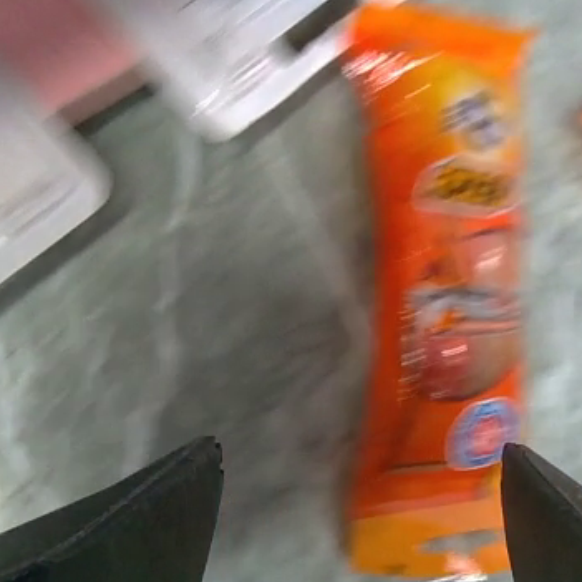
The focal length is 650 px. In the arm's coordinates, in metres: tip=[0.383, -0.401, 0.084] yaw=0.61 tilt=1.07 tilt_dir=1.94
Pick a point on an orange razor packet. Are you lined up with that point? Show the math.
Orange razor packet: at (433, 75)
Spot straight below the gripper: (290, 459)
Gap right in the image: about 0.029 m
Gap up in the image: about 0.115 m
Image right, in the arm's axes = (cos(yaw), sin(yaw)) = (cos(0.61), sin(0.61)) = (0.820, 0.573)
Image up, in the arm's axes = (-sin(yaw), cos(yaw)) = (-0.573, 0.820)
Move = gap right * image right + gap up * image up = 0.029 * (0.820, 0.573) + 0.115 * (-0.573, 0.820) = (-0.042, 0.111) m
Goal = tip + move = (0.383, -0.401) + (-0.042, 0.111) = (0.341, -0.290) m
Distance to move = sqrt((-0.042)^2 + 0.111^2) = 0.119 m
Lined up (within 0.02 m)? 0.119 >= 0.02, so no
